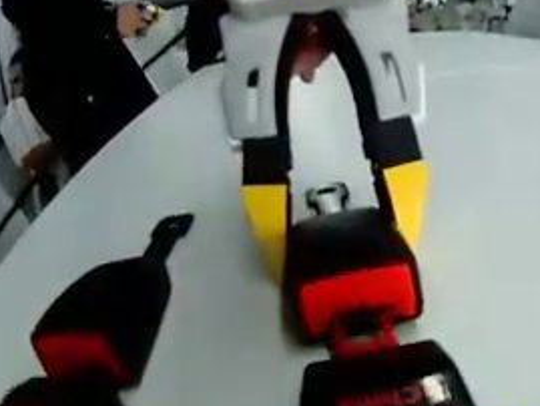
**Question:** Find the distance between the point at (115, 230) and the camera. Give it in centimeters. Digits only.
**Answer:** 31.5

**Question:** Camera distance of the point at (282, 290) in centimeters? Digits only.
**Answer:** 19.9

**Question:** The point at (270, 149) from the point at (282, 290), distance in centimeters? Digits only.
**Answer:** 6.6

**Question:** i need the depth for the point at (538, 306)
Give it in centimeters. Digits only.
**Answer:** 14.7

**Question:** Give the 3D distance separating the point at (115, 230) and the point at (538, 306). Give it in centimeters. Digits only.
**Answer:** 28.7

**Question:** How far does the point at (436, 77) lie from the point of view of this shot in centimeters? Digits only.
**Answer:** 61.2

